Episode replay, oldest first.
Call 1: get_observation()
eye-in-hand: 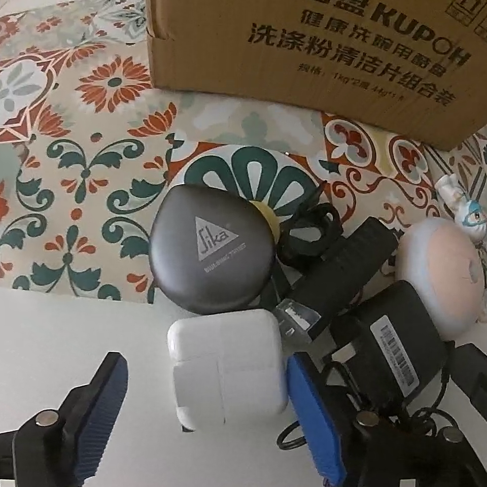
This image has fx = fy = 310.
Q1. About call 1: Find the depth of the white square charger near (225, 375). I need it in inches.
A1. About 4.4 inches from the camera.

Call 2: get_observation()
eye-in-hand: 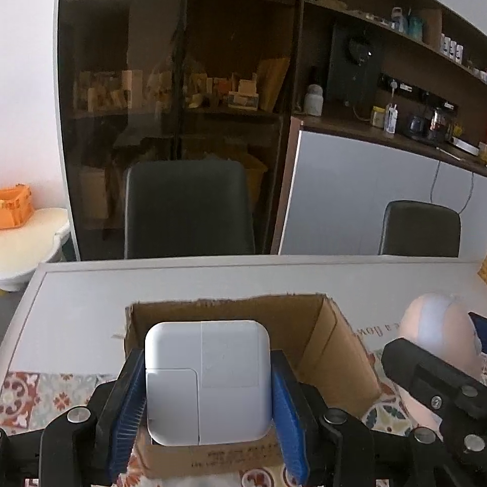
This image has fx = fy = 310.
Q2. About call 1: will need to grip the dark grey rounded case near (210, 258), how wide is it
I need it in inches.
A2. I'd say 2.0 inches.

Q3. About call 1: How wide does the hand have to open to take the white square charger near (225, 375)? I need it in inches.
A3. The white square charger near (225, 375): about 1.7 inches.

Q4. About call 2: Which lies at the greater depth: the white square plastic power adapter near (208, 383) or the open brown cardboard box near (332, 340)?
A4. The open brown cardboard box, it's more distant.

